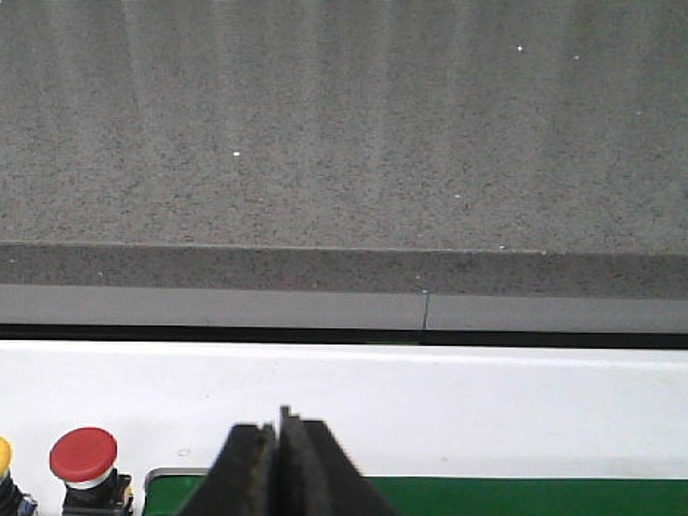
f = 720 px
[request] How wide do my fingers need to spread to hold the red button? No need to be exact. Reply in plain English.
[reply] That'd be about 0.04 meters.
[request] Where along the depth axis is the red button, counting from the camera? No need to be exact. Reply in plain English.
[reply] Maybe 0.42 meters.
